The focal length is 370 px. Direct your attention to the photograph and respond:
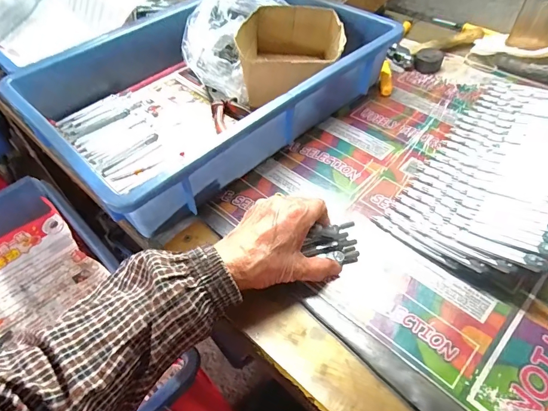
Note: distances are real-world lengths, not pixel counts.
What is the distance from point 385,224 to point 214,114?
0.264 metres

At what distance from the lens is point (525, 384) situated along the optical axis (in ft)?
0.915

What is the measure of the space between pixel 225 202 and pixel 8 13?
0.555 m

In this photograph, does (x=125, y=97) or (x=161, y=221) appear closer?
(x=161, y=221)

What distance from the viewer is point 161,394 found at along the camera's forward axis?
0.355 meters

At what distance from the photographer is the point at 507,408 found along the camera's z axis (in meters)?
0.267

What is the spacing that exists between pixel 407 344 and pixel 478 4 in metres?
0.573

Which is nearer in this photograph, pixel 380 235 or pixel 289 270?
pixel 289 270

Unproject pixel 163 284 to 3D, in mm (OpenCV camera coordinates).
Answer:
(-79, 57, 255)

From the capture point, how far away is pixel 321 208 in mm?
334

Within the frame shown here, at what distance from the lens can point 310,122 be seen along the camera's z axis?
0.477m

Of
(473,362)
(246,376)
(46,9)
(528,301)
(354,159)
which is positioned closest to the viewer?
(473,362)

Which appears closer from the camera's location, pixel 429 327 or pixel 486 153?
pixel 429 327

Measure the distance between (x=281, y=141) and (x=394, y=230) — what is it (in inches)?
6.56

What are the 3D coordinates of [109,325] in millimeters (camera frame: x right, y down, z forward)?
(-118, 86, 254)

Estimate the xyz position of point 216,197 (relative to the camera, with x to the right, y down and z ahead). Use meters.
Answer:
(-0.065, -0.008, 0.411)

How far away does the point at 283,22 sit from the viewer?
1.823 feet

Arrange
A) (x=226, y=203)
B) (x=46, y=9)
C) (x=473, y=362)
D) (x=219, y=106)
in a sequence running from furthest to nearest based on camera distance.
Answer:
(x=46, y=9) → (x=219, y=106) → (x=226, y=203) → (x=473, y=362)

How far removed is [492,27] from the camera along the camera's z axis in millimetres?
614

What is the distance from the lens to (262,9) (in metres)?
0.540

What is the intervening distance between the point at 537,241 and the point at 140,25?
21.84 inches

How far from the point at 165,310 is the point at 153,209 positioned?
0.382 ft

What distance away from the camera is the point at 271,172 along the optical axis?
0.439 metres
